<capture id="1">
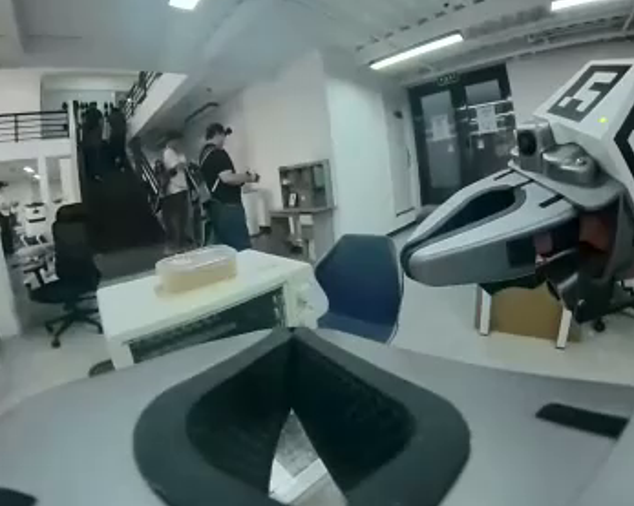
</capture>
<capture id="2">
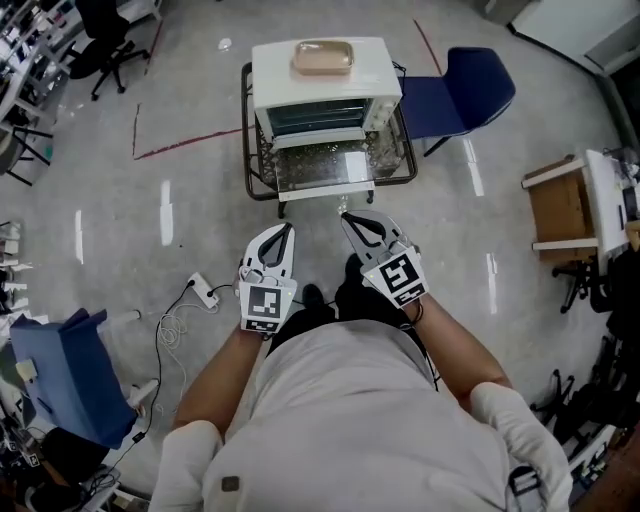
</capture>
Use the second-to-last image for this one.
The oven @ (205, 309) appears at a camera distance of 48 centimetres.
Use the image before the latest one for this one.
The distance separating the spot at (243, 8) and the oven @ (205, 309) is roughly 296 centimetres.
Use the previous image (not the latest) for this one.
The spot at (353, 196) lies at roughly 372 centimetres from the camera.
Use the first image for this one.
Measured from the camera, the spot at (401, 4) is 229 centimetres away.
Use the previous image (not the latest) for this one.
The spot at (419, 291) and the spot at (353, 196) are 169 centimetres apart.
